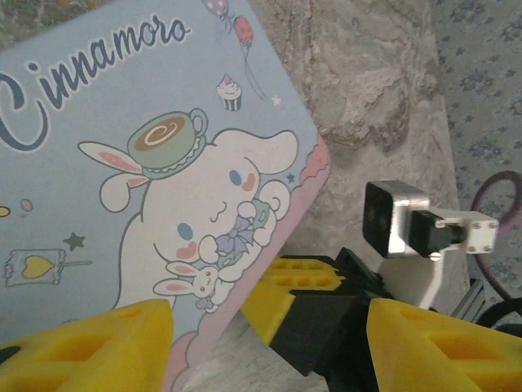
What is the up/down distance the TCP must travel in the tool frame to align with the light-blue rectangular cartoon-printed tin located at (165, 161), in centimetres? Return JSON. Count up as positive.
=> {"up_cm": 2.9}
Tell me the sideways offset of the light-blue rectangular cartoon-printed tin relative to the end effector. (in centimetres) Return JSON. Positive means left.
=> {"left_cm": 4.1}
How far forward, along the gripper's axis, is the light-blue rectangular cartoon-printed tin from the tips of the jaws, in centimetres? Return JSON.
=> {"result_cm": 5.2}
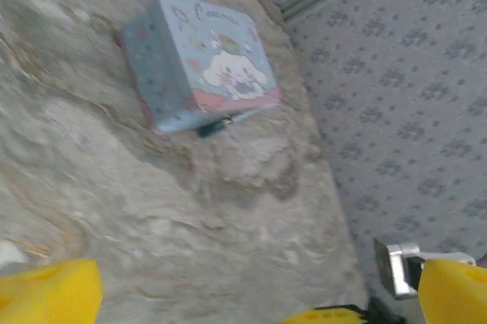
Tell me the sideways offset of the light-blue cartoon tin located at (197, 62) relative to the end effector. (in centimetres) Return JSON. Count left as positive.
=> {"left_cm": 6.1}
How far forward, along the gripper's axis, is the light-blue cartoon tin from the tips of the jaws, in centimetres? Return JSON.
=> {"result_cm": 28.3}
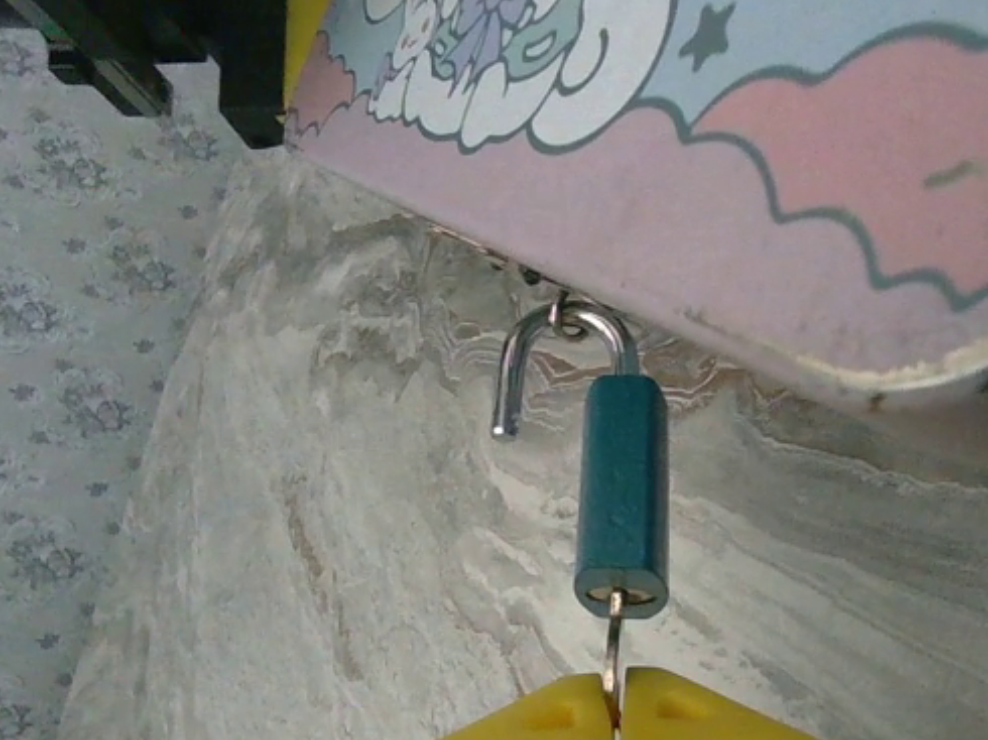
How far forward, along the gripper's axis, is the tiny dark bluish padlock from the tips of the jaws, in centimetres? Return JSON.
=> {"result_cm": 1.8}
